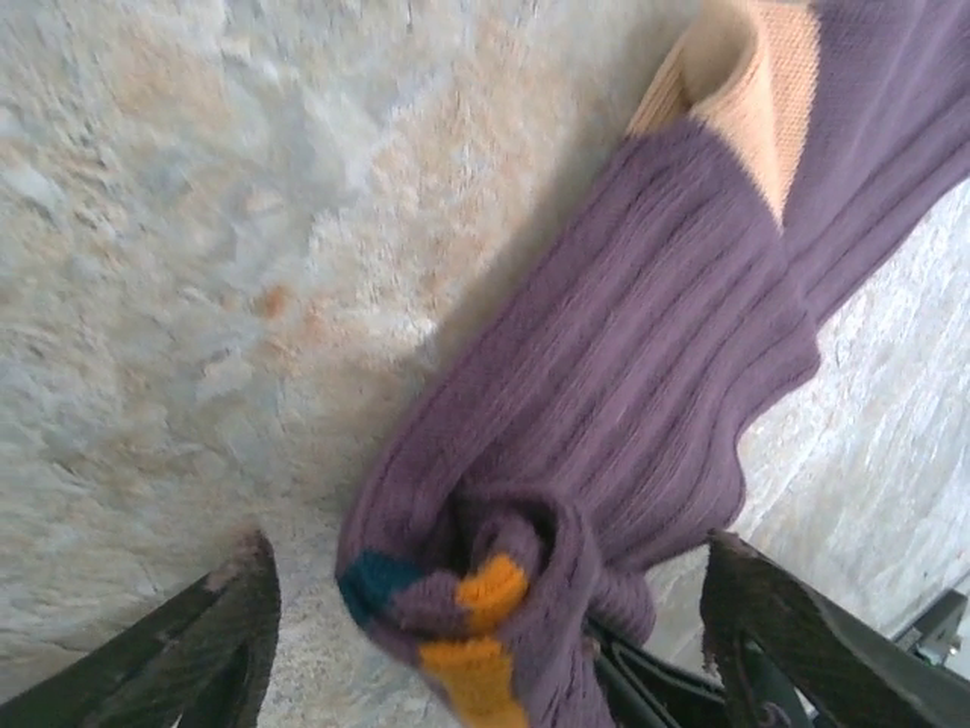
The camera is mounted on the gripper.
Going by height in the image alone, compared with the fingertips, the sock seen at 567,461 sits higher.
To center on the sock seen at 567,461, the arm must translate right.
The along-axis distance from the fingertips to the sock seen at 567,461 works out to 18 mm.
